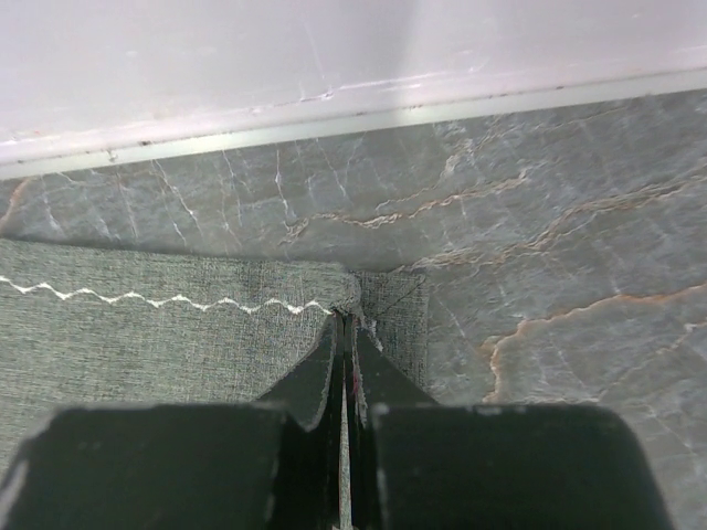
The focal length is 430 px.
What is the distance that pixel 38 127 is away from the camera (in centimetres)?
19.4

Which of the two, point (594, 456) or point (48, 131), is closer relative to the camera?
point (594, 456)

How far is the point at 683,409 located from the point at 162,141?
0.258 metres

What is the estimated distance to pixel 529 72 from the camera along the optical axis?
0.617 feet

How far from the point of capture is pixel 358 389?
86 mm

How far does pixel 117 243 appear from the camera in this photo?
20.2cm

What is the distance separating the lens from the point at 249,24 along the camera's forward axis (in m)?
0.146

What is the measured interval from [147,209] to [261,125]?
2.63 inches

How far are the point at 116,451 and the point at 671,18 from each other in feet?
0.713

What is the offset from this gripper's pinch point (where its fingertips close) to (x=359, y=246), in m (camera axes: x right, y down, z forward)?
(0.006, -0.029, 0.045)

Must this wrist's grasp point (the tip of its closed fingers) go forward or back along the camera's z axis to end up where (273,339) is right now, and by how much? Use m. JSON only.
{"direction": "forward", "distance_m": 0.041}

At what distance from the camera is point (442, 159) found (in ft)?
0.640

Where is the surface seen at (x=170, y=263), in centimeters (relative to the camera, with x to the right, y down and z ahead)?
(-8.3, -0.1, 19.8)

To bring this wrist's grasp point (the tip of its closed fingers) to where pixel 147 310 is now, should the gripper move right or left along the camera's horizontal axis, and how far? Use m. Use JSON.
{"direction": "left", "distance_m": 0.092}

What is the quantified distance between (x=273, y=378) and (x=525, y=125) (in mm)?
159

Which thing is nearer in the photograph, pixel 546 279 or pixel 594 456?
pixel 594 456

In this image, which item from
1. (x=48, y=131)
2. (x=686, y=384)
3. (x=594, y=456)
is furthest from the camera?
(x=48, y=131)

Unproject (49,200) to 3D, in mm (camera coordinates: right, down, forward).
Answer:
(-147, -32, 207)

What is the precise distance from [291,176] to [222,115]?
43 millimetres

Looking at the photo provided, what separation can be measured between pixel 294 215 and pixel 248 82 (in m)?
0.059

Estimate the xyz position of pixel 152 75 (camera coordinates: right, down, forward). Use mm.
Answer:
(-77, -74, 167)

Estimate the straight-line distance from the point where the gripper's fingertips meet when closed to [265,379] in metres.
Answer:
0.061

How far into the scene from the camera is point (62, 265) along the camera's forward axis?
20.1cm

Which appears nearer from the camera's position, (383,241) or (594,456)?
(594,456)

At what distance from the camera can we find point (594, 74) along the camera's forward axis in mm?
191

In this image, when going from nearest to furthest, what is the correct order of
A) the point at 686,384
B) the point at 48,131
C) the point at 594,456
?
1. the point at 594,456
2. the point at 686,384
3. the point at 48,131

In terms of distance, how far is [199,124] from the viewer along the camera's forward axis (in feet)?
0.664
